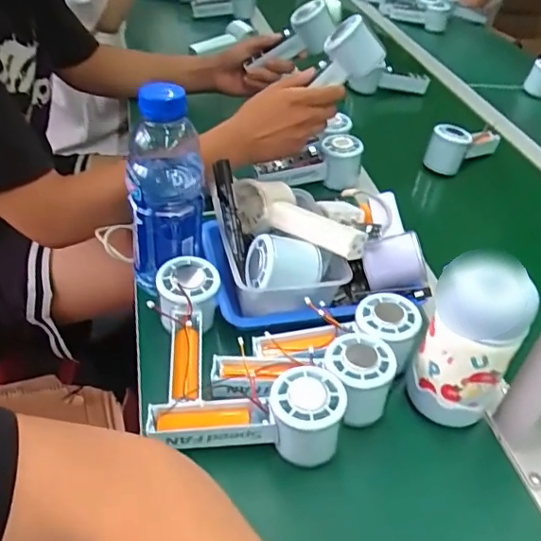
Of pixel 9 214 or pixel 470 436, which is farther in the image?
pixel 9 214

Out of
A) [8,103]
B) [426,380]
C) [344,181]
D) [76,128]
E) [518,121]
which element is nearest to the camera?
[426,380]

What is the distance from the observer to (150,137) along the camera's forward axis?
46.9 cm

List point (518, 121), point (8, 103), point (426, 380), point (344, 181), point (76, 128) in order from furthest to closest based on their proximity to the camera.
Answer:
point (518, 121) > point (76, 128) > point (344, 181) > point (8, 103) > point (426, 380)

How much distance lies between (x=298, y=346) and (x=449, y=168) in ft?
1.684

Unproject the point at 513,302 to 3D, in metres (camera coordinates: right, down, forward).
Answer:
(0.171, 0.022, 0.391)

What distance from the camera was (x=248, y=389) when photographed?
1.501 feet

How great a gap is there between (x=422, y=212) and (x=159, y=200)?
1.784 feet

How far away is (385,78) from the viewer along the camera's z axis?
1156 mm

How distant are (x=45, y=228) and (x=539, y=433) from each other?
52.8cm

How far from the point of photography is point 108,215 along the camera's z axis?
599mm

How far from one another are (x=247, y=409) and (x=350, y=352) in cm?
9.5

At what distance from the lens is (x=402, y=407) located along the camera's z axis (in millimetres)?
496

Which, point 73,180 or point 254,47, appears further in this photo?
point 254,47

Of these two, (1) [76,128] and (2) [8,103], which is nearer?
(2) [8,103]

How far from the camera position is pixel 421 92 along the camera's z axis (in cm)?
116.8

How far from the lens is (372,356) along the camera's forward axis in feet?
1.471

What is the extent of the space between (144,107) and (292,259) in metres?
0.186

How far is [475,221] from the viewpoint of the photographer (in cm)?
95.6

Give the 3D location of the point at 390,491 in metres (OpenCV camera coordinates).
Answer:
(0.104, 0.193, 0.484)

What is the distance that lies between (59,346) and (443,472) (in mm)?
583

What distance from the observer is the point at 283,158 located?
2.378 feet

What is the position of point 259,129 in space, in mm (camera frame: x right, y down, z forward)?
(-13, -170, 666)
